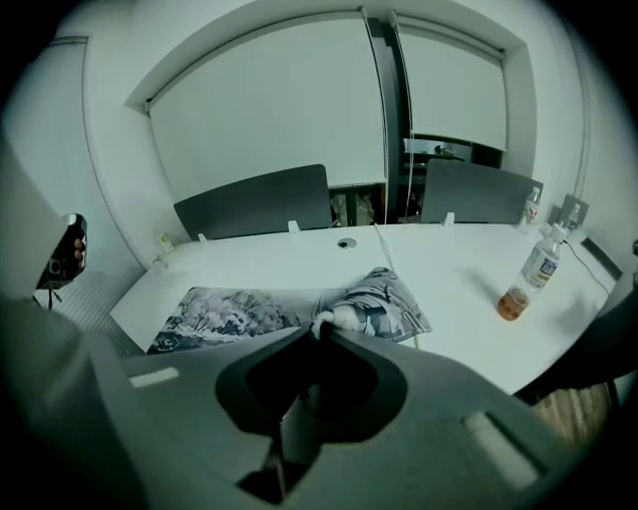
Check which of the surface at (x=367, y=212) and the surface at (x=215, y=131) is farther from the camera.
The surface at (x=367, y=212).

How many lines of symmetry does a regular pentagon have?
A regular pentagon has five lines of symmetry.

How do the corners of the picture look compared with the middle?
The corners are dark, while the middle is much brighter.

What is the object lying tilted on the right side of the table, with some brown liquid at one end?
A clear plastic bottle

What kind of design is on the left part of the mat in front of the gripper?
It has a printed picture in grey and white tones that looks like trees or blossoms.

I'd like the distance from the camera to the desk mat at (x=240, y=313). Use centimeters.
Around 33.3 centimeters.

